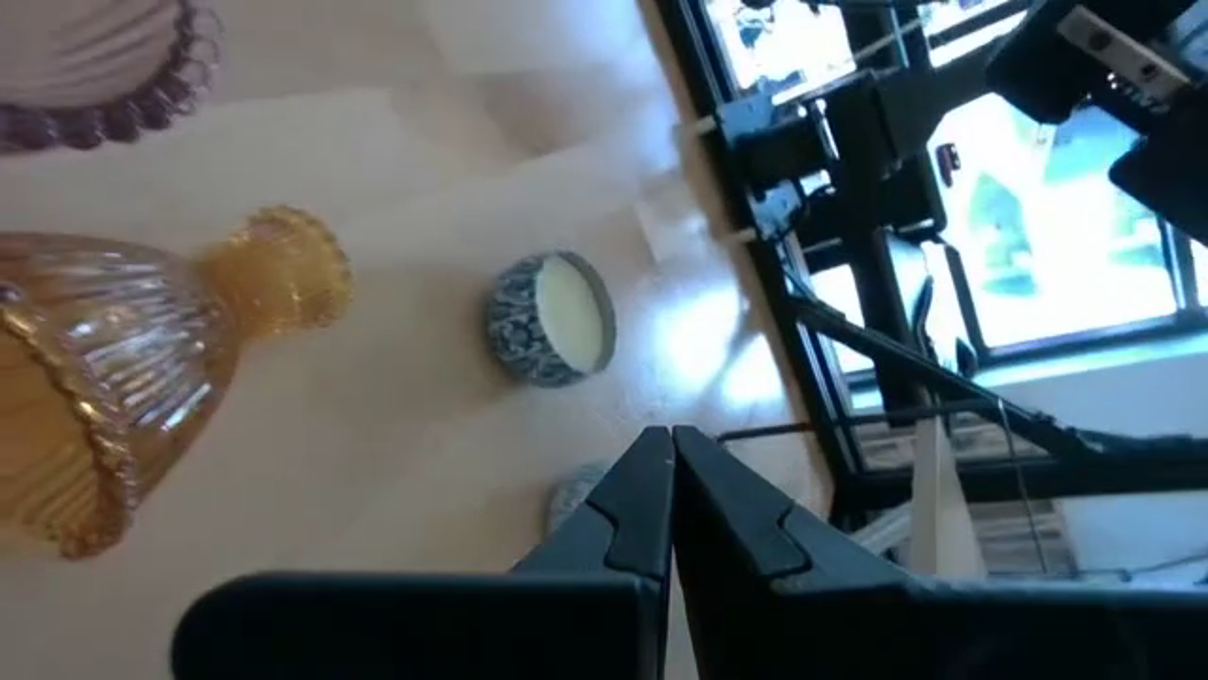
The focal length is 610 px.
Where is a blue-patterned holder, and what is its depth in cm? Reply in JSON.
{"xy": [525, 352], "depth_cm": 26.1}
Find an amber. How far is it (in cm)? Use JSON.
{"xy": [133, 320], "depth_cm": 12.3}
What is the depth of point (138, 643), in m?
0.152
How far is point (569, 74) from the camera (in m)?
0.388
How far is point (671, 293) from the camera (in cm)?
43.6
